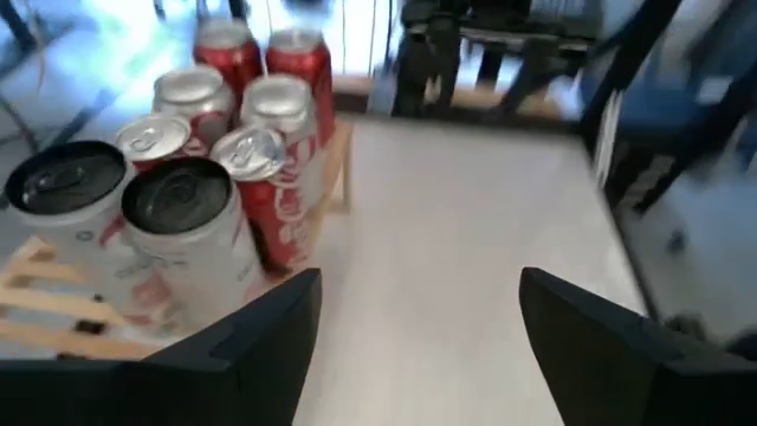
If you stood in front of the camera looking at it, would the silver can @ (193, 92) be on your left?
no
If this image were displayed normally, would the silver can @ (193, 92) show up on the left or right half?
left
